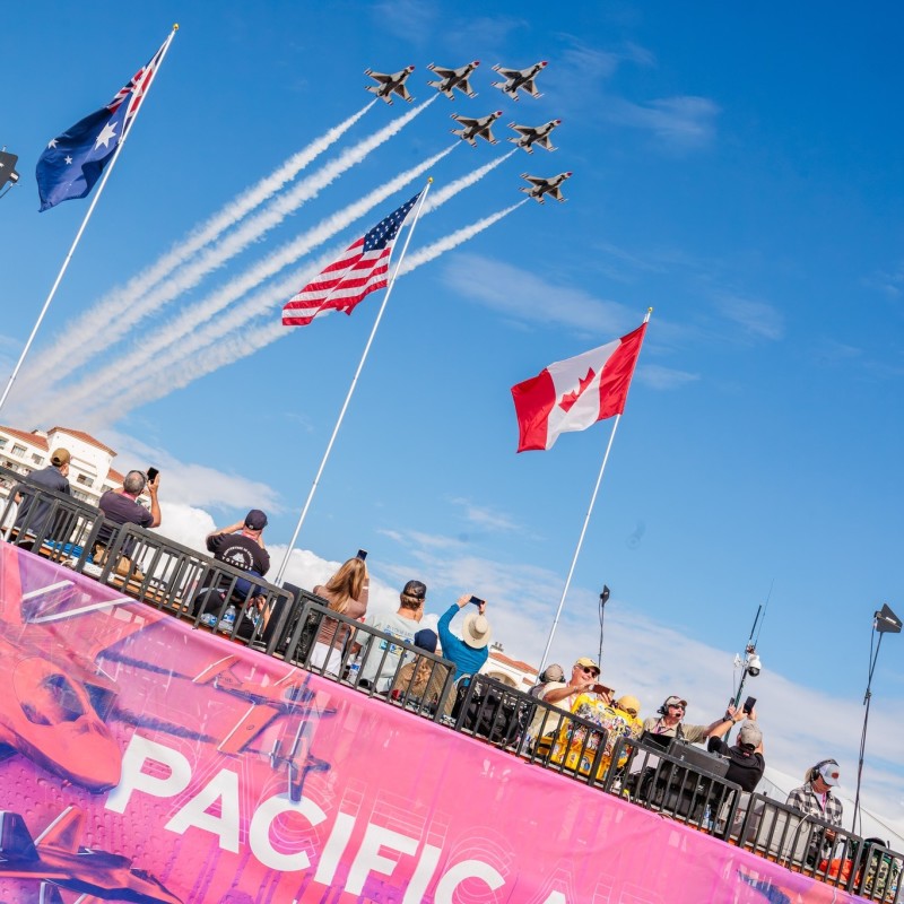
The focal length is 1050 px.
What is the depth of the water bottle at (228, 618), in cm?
1044.9
